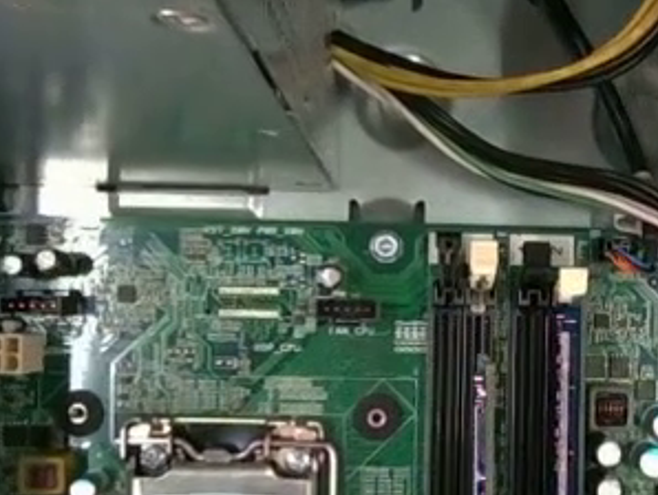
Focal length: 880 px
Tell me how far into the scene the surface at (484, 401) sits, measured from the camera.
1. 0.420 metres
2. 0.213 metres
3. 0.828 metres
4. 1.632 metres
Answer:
2. 0.213 metres
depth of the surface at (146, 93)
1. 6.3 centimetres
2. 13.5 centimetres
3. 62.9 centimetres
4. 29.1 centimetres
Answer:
2. 13.5 centimetres
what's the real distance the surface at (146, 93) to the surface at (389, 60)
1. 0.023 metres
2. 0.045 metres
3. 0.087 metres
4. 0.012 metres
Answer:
3. 0.087 metres
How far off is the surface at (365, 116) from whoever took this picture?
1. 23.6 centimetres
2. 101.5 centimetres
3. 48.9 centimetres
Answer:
1. 23.6 centimetres
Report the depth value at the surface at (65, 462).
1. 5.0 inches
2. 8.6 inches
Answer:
2. 8.6 inches
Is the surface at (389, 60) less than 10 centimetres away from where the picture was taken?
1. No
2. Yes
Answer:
1. No
